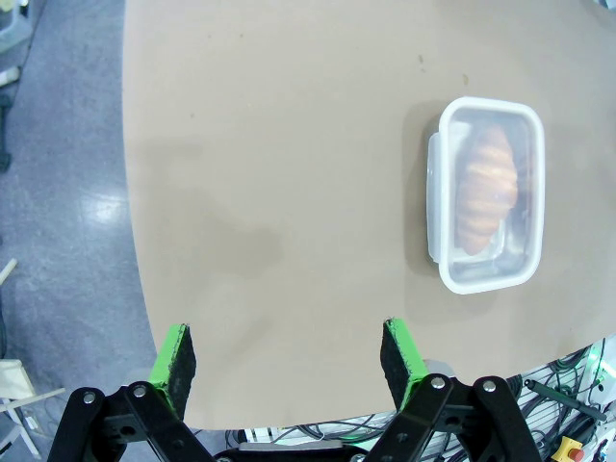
Give the depth of point <377, 200> relative to the camera. I need it in centimeters. Return JSON.
Answer: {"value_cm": 35.9}
Which object has the greater depth, point <551, 355> or point <102, 350>? Return JSON.
Answer: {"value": "point <102, 350>"}
How far apart, point to point, are point <552, 285> and point <551, 355>? I need it in centimeters. Return JSON.
Answer: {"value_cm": 12.6}
How far away from the viewer does point <552, 285> sit? I need it in centimeters. Return JSON.
Answer: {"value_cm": 40.7}
